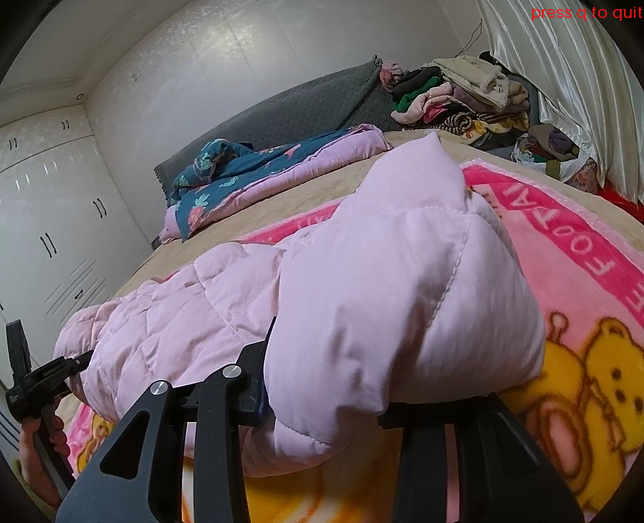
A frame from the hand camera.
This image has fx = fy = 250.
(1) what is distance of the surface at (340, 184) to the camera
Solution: The depth is 832 millimetres.
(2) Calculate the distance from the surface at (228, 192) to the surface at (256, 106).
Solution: About 1083 millimetres apart.
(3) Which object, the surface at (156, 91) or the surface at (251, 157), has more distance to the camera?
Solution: The surface at (156, 91) is further.
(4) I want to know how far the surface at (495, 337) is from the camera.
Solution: It's roughly 49 millimetres from the lens.
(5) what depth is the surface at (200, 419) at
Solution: Its depth is about 52 millimetres.
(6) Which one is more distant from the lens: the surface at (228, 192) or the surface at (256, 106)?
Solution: I'd go with the surface at (256, 106).
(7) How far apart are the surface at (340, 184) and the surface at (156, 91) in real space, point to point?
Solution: Around 2329 millimetres, point to point.
